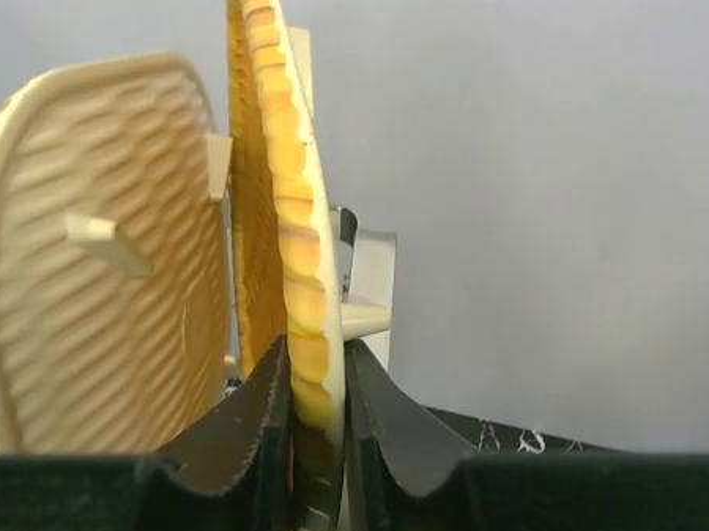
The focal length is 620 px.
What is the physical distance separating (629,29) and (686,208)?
5.60 inches

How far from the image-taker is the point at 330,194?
49.7cm

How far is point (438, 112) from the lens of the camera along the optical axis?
421 mm

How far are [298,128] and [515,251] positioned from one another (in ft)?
1.34

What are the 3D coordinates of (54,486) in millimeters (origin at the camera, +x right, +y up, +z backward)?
(-16, -12, -32)

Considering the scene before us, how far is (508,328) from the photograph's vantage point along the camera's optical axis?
0.57m

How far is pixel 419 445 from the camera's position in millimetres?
82

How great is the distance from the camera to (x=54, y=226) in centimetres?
13.9

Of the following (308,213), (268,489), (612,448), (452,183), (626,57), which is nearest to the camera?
(268,489)

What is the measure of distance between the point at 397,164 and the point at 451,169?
0.129 feet

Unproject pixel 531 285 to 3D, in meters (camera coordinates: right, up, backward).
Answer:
(0.147, -0.017, -0.521)

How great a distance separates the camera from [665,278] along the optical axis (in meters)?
0.48

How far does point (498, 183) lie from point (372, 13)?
0.499ft

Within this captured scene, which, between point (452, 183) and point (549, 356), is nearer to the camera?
point (452, 183)

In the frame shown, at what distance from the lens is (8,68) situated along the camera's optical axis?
1.550ft

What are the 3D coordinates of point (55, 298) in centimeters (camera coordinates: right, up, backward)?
(-7.0, -0.8, -14.1)

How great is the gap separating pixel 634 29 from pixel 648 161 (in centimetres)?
9.4

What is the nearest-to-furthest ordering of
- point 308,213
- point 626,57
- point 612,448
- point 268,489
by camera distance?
point 268,489
point 308,213
point 626,57
point 612,448

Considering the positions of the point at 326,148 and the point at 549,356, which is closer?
the point at 326,148

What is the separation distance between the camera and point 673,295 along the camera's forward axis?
494mm

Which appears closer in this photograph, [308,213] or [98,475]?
[98,475]

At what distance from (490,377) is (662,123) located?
0.32m

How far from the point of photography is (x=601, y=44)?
1.198 ft
